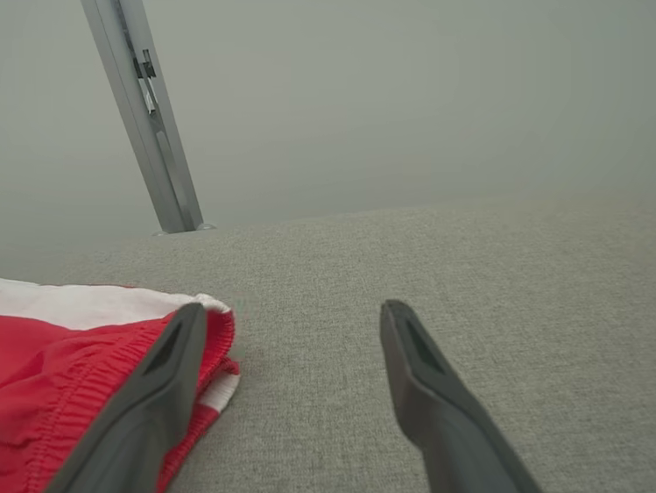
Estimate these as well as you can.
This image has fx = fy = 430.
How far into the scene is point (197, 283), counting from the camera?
Approximately 29.8cm.
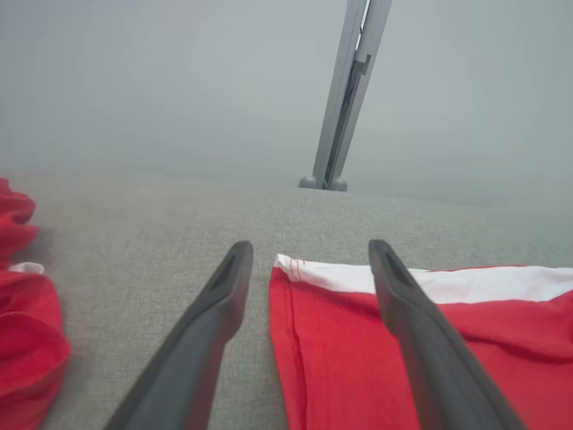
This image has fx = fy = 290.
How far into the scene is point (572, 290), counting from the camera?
Approximately 21.5cm.
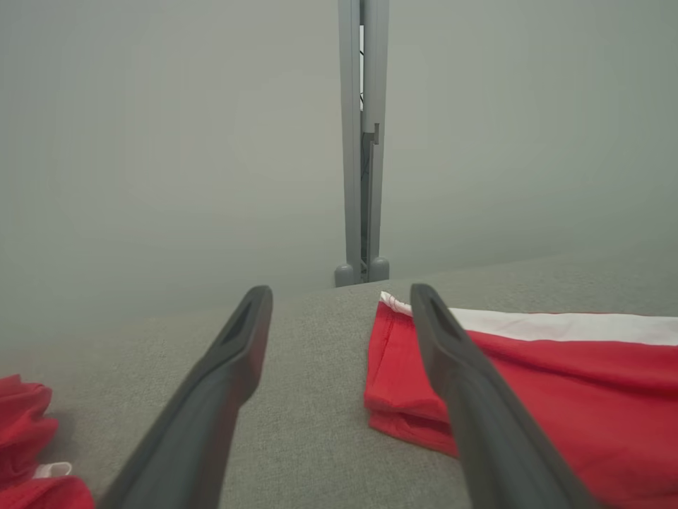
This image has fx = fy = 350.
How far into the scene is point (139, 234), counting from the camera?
Approximately 58.8cm.
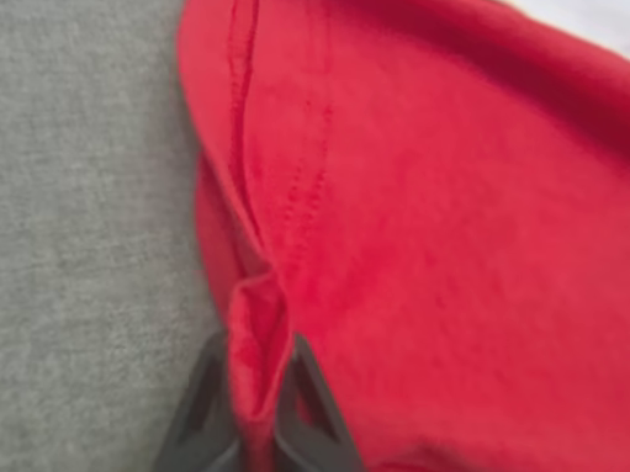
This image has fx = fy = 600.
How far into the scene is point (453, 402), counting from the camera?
Approximately 10.3cm.
